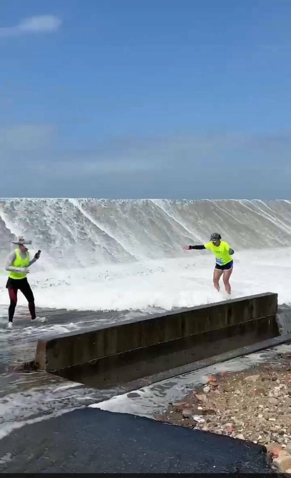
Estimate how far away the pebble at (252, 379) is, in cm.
588.7
